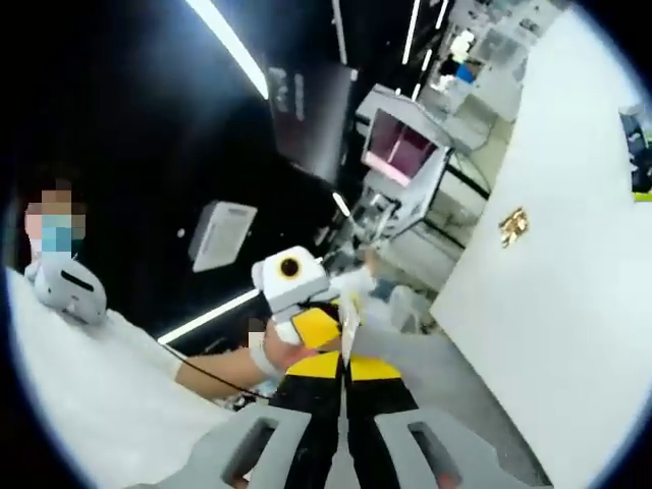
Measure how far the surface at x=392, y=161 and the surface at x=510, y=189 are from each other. The distance is about 490 mm.
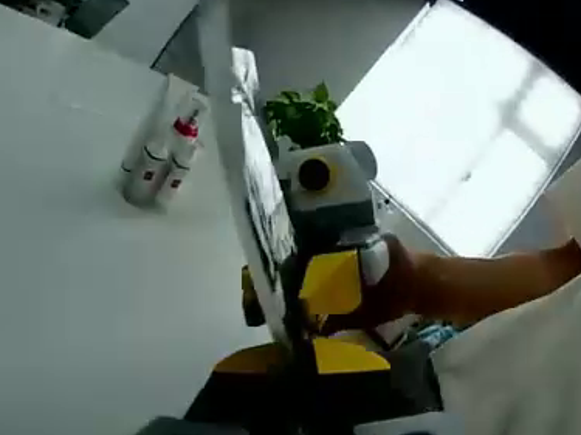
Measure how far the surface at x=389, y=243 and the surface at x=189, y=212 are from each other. The distance is about 392 mm.
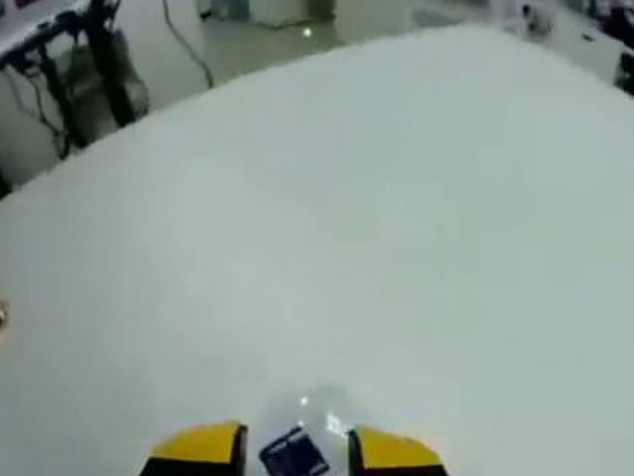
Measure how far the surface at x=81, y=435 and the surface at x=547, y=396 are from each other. The distance is about 232 mm.
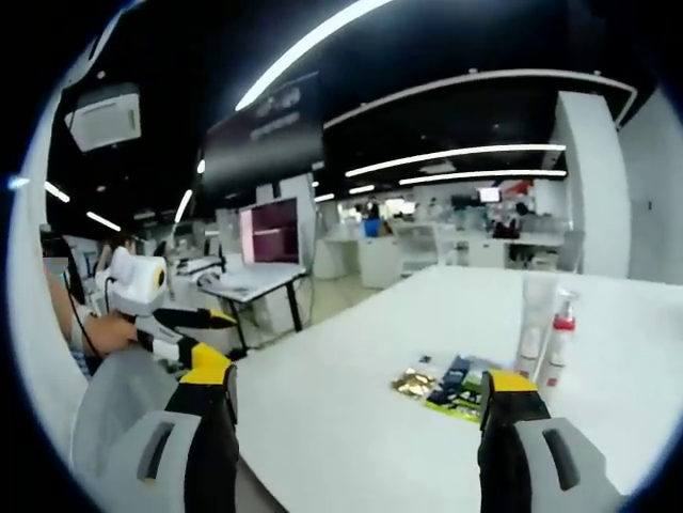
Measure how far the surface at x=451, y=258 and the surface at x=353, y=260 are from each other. The distance is about 1960 mm.
